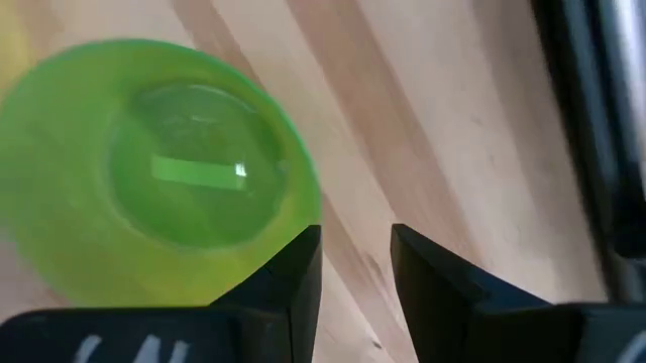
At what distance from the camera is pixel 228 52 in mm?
149

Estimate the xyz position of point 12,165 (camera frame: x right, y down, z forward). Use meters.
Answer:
(-0.148, -0.008, 0.153)

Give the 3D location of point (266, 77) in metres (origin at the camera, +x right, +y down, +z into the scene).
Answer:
(-0.029, -0.049, 0.154)

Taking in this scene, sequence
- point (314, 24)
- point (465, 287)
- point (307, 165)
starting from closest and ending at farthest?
point (465, 287) < point (314, 24) < point (307, 165)

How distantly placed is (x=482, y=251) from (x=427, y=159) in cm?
7.2

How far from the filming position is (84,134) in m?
0.154

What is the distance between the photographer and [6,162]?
151 millimetres

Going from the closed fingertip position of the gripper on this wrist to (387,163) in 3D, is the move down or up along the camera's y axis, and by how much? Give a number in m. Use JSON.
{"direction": "up", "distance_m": 0.028}

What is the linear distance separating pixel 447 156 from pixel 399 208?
0.125 ft

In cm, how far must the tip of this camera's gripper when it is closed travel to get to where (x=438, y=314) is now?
4.2

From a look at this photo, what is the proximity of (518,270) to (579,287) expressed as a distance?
0.159 feet

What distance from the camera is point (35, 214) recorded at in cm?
16.3

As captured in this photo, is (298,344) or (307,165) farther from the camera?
(307,165)

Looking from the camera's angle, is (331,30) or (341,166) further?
(341,166)

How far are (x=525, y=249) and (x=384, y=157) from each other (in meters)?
0.110

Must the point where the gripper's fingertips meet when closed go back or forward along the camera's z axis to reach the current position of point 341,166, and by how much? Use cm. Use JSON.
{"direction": "forward", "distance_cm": 6.4}

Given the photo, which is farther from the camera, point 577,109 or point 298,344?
point 577,109

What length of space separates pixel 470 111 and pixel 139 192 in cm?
17.5

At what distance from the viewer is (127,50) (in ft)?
0.465

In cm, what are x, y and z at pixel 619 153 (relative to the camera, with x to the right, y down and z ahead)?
(14.7, -1.4, 16.5)

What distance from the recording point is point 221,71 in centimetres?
15.0

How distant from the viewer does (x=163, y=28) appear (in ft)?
0.470

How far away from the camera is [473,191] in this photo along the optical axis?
0.183m

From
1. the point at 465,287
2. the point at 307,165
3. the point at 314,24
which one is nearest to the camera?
the point at 465,287

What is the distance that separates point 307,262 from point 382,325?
0.161 m

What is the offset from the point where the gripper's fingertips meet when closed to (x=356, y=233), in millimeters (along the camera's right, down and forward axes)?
(5, 11, 79)

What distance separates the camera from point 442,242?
0.638ft
